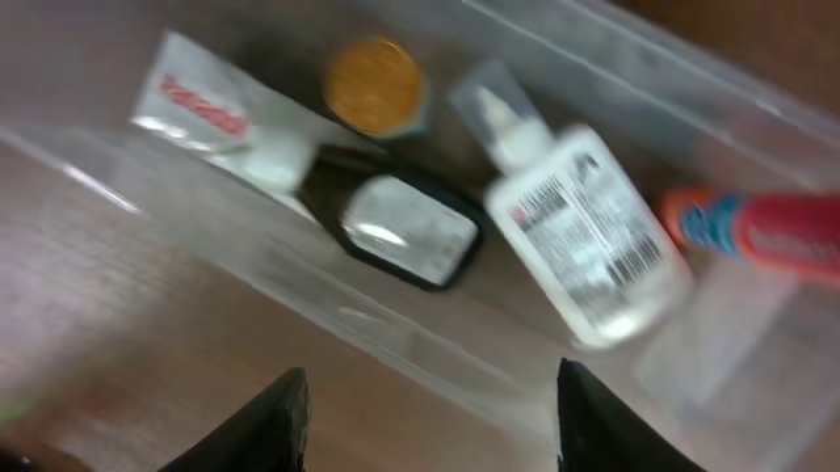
So if I just push forward from here, do I pass within 5 centimeters of the red tube?
a: No
b: Yes
a
In the camera on the hand, the gold cap is how much up or down from the gripper center line?
a: 5.4 centimeters up
b: 5.4 centimeters down
a
Which way is the white packet from the hand, and how far along each of the hand's axes?
a: 10.3 centimeters to the right, 3.9 centimeters down and 14.5 centimeters forward
b: 10.3 centimeters to the right, 3.9 centimeters up and 14.5 centimeters forward
c: 10.3 centimeters to the left, 3.9 centimeters up and 14.5 centimeters forward
d: 10.3 centimeters to the left, 3.9 centimeters down and 14.5 centimeters forward
c
The distance from the gripper fingertips to the white bottle is what?
a: 13.1 centimeters
b: 2.9 centimeters
c: 6.2 centimeters
a
Along the gripper's axis, how far is the red tube ahead of the jaws?
a: 3.2 centimeters
b: 4.8 centimeters
b
To grab the gold cap, do I steer left or right?
a: left
b: right
a
Still short of the gold cap after the jaws advance 20 centimeters straight ahead?
a: Yes
b: No
b
